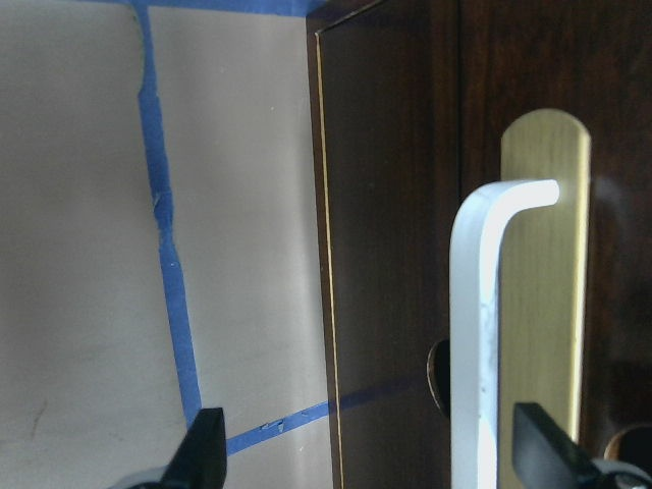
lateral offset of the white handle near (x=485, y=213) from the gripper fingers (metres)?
Right by 0.034 metres

